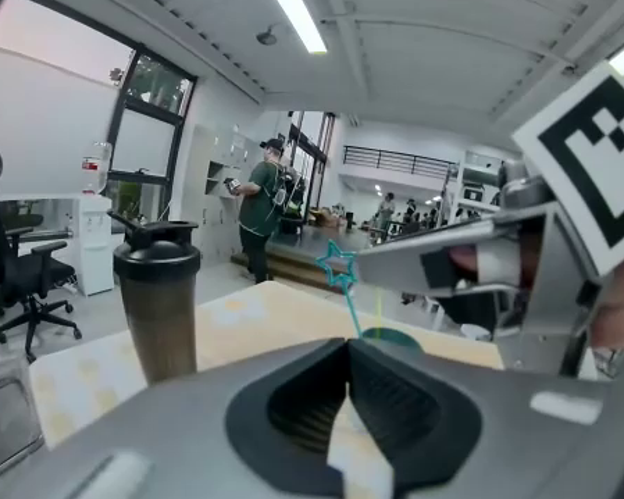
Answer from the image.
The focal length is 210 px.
depth check: the small green cup at <388, 334> vs pixel <485, 174>, which is farther
Answer in a sentence. -> As for the small green cup at <388, 334> and pixel <485, 174>, the farther away is pixel <485, 174>.
camera to pixel <509, 125> distance pls
(in m) Answer in a sentence. -> The picture puts pixel <509, 125> at a depth of 1.93 metres.
Tell me the distance between the camera and pixel <299, 260>. (in m) Answer in a sentence. -> Pixel <299, 260> appears at a camera distance of 3.16 metres.
